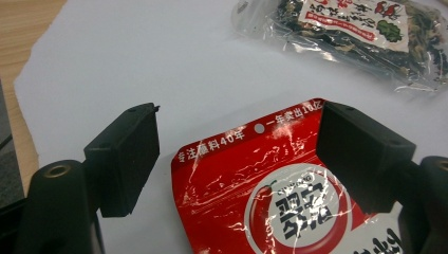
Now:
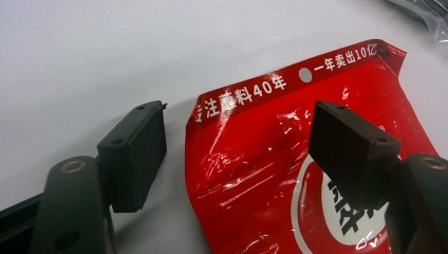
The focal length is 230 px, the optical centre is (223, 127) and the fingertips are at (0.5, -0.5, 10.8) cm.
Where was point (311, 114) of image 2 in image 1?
[263, 155]
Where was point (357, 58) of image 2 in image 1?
[304, 112]
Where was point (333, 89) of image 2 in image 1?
[282, 137]
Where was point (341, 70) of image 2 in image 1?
[290, 122]
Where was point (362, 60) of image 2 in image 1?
[309, 113]
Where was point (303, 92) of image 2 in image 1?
[257, 140]
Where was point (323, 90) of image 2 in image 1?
[274, 138]
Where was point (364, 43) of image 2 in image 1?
[309, 102]
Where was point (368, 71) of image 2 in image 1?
[314, 121]
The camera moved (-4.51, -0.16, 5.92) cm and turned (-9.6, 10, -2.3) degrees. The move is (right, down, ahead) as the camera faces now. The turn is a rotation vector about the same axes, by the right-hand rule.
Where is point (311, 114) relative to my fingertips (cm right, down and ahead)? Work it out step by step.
Match in image 1: (263, 155)
Lens distortion: small
Without the rotation = (263, 155) rotated by (9.6, -10, 2.3) degrees = (222, 117)
Parallax in x = 222 - 311 = -89 px
Pixels from centre = 222 - 223 = -1 px
Depth = (focal length * move right - pixels from centre * move ahead) / parallax = (230 * (-4.51) - (-1) * 5.92) / (-89) = (-1037.3 - (-5.92)) / (-89) = -1031.38 / (-89) = 11.6 cm
Right of the camera = (x - centre x) * depth / focal length = (311 - 223) * 11.6 / 230 = 4.4 cm
Down from the camera = (y - centre y) * depth / focal length = (114 - 127) * 11.6 / 230 = -0.7 cm
Offset = (right, down, depth) - fingertips = (4.4, -0.7, 11.6) - (0.5, -0.5, 10.8) = (3.9, -0.2, 0.8) cm
Between the fingers? maybe
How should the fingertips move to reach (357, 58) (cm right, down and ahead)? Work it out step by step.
Match in image 1: (304, 112)
Lens distortion: small
Without the rotation = (304, 112) rotated by (9.6, -10, 2.3) degrees = (264, 76)
Parallax in x = 264 - 357 = -93 px
Pixels from centre = 264 - 223 = 41 px
Depth = (focal length * move right - pixels from centre * move ahead) / parallax = (230 * (-4.51) - 41 * 5.92) / (-93) = (-1037.3 - 242.72) / (-93) = -1280.02 / (-93) = 13.8 cm
Right of the camera = (x - centre x) * depth / focal length = (357 - 223) * 13.8 / 230 = 8.0 cm
Down from the camera = (y - centre y) * depth / focal length = (58 - 127) * 13.8 / 230 = -4.1 cm
Offset = (right, down, depth) - fingertips = (8.0, -4.1, 13.8) - (0.5, -0.5, 10.8) = (7.5, -3.6, 3.0) cm
Between the fingers? no
